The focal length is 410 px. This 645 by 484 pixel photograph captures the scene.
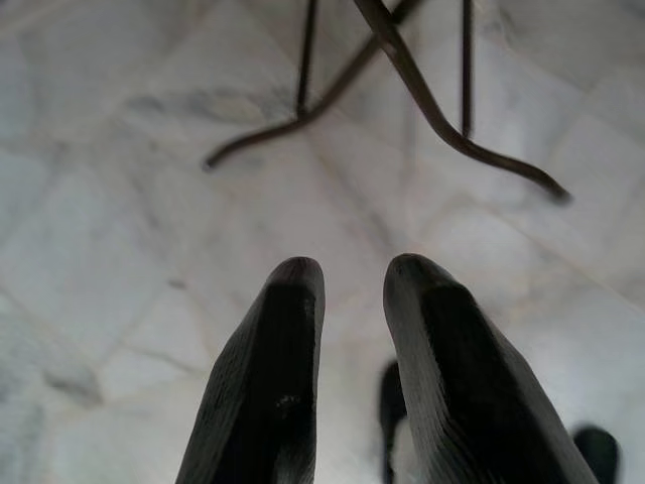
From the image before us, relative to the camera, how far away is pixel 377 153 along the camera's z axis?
76.6 cm

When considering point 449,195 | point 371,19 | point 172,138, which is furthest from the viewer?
point 172,138

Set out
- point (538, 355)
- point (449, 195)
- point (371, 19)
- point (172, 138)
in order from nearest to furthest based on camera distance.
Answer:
1. point (371, 19)
2. point (538, 355)
3. point (449, 195)
4. point (172, 138)

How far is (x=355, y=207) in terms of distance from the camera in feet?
2.411

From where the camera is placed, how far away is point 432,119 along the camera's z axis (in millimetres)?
503

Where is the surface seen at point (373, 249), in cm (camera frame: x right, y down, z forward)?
(8.2, 1.2, 70.1)

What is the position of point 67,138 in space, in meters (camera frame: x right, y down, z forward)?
(-0.539, -0.217, 0.843)

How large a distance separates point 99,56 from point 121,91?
0.100m

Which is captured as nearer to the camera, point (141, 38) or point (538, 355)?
point (538, 355)

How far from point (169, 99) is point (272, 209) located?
1.096ft

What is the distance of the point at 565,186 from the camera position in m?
0.723

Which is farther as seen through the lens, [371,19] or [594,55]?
[594,55]

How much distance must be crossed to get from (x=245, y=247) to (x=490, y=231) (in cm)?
42.9

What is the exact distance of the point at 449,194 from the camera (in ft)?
2.339

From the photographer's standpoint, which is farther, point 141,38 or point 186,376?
point 141,38

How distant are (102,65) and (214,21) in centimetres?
25.6

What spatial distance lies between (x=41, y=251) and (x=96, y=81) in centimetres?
37.3

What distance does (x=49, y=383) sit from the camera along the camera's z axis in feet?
2.304

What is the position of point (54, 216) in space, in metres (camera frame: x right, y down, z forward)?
(-0.551, -0.054, 0.824)

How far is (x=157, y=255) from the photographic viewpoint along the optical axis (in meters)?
0.771

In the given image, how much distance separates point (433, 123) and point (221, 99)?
0.505 meters

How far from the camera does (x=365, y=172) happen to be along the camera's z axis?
2.483 feet

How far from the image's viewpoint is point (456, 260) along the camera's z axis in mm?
676
